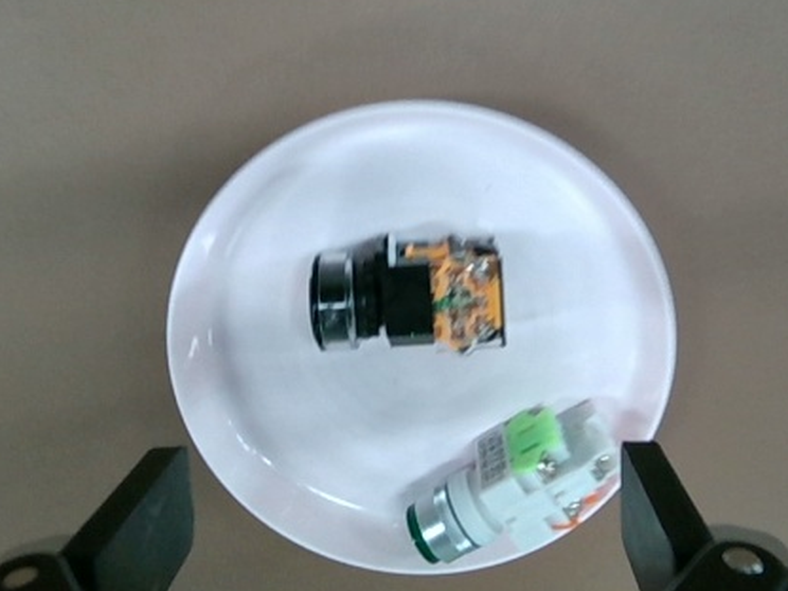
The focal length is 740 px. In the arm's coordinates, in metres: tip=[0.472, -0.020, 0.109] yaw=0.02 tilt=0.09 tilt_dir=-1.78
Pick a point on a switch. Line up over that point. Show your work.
Switch: pixel (408, 298)
Spot straight below the gripper: (423, 314)
Error right in the picture ≈ -0.005 m
Error up in the picture ≈ 0.005 m
Picture right, in the arm's axes = (cos(yaw), sin(yaw)) = (cos(0.02), sin(0.02)) = (1.000, 0.020)
Picture up, in the arm's axes = (-sin(yaw), cos(yaw)) = (-0.020, 1.000)
Move = error right · picture right + error up · picture up = -0.005 · (1.000, 0.020) + 0.005 · (-0.020, 1.000) = (-0.005, 0.005) m
New position = tip + move = (0.472, -0.020) + (-0.005, 0.005) = (0.467, -0.015) m
Distance to move = √((-0.005)² + 0.005²) = 0.007 m
Lined up before moving (within 0.02 m)? 0.007 < 0.02, so yes
